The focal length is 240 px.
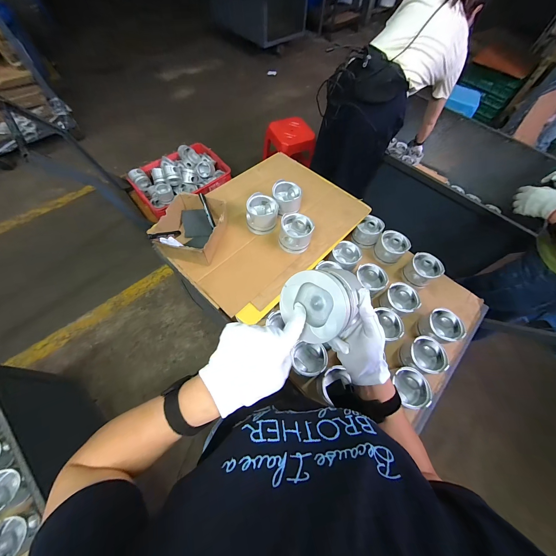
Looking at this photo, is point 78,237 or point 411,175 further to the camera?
point 78,237

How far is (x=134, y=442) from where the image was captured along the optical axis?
0.266m

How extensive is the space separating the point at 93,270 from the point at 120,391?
87.0 cm

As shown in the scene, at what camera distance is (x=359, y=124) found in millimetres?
1001

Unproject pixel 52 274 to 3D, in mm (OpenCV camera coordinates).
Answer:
(-1498, -24, 1580)

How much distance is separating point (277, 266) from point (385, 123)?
31.78 inches

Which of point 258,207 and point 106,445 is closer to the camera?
point 106,445

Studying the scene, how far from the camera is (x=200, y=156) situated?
168.7cm

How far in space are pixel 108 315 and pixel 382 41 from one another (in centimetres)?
193.2

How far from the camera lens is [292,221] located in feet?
2.540

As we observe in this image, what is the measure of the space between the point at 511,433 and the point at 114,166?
338.2 centimetres

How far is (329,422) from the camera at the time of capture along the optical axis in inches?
11.14

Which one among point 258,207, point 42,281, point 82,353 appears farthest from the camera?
point 42,281

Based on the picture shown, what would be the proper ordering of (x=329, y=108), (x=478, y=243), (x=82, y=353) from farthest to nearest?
(x=82, y=353) → (x=478, y=243) → (x=329, y=108)

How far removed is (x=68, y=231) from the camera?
1610 millimetres

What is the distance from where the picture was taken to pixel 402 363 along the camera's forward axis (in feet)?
2.375

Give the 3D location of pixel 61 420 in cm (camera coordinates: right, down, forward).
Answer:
(-77.1, 50.9, 84.9)

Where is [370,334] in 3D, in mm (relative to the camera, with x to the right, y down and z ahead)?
(134, 82, 344)

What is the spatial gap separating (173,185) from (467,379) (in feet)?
7.244

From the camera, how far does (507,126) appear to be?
1721 millimetres

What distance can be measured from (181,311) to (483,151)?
2.081 meters

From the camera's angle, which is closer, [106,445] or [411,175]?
[106,445]

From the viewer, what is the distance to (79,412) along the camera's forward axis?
3.073 feet
